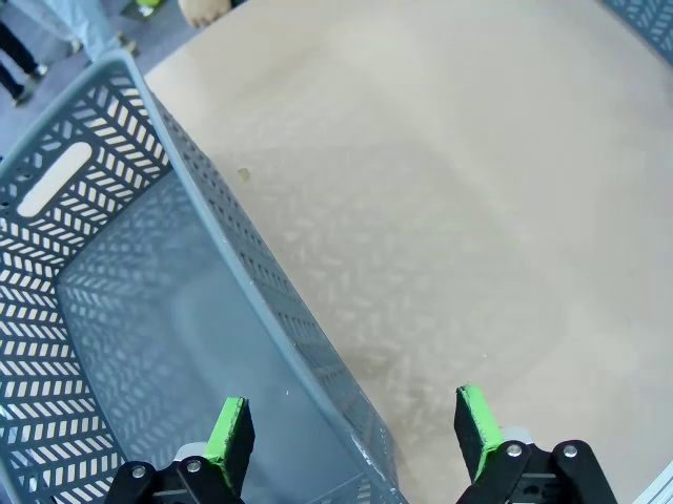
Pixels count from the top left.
Comparing how far point (330, 42) and point (436, 431) are from the camera, the farther is point (330, 42).
In this image, the depth of point (536, 323) is roughly 9.0 inches.
Measured from the camera, point (420, 289) is 9.7 inches away.
